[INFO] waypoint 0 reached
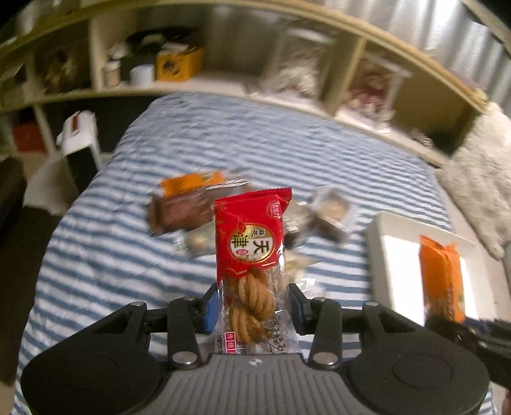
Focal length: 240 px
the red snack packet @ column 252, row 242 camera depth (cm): 13.8
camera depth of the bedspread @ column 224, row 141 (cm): 41.2
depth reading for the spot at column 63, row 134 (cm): 41.7
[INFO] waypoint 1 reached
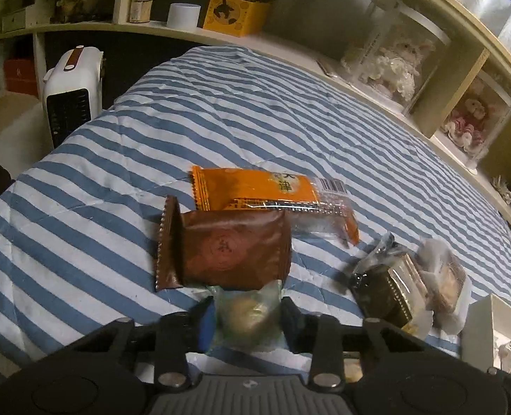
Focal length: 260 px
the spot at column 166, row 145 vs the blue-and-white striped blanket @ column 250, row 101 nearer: spot at column 166, row 145
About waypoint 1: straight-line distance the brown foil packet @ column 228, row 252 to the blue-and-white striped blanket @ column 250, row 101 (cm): 19.5
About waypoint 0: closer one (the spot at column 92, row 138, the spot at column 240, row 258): spot at column 240, row 258
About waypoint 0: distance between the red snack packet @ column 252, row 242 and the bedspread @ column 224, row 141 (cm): 33.0
